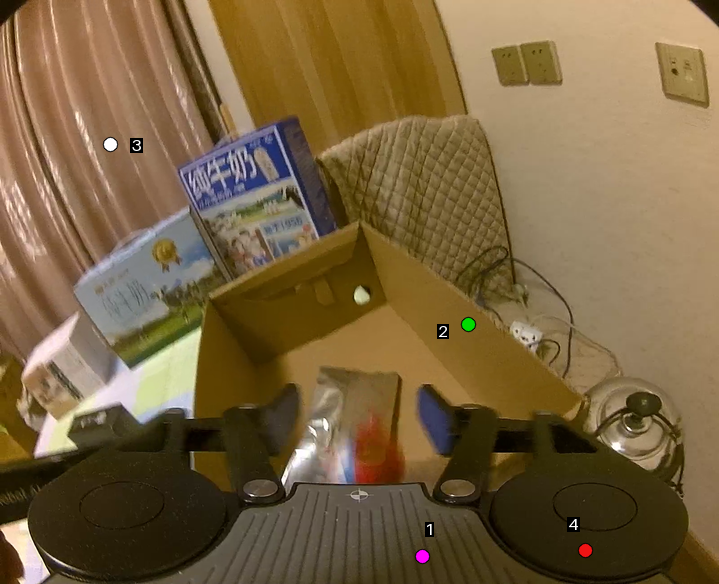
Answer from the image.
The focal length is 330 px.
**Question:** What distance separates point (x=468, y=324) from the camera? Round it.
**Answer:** approximately 24 centimetres

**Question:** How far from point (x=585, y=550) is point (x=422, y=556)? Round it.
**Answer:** approximately 3 centimetres

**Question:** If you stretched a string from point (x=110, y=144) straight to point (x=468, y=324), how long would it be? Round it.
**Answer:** approximately 160 centimetres

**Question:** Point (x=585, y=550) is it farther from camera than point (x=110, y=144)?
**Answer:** no

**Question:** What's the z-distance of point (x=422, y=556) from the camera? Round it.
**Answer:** approximately 4 centimetres

